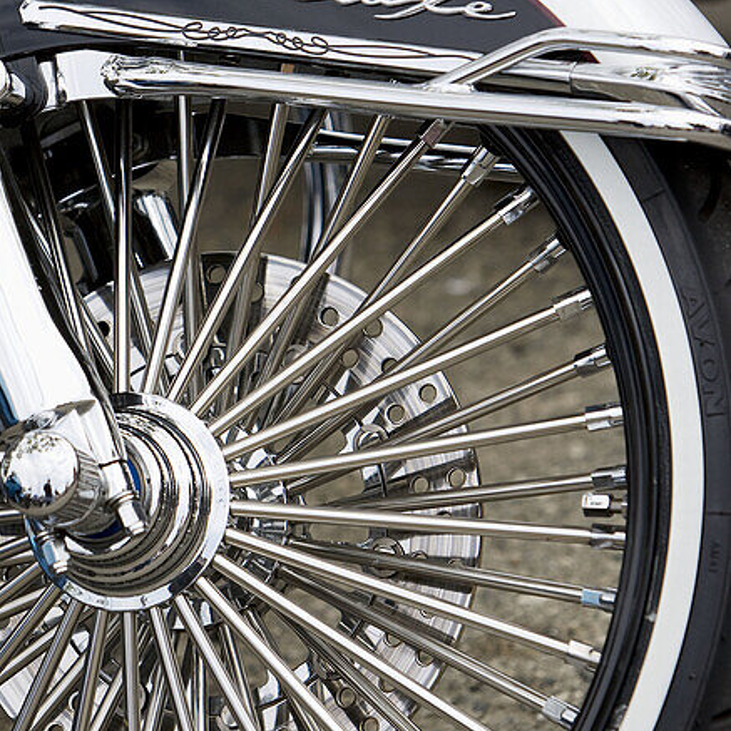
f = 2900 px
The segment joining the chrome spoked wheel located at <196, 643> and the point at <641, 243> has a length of 1.0 feet.
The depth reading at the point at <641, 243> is 4.5 feet.
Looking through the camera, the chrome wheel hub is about 4.7 feet away.
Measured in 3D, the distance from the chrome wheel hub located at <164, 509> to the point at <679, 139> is 1.0 feet.
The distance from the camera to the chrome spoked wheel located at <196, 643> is 4.8 feet.
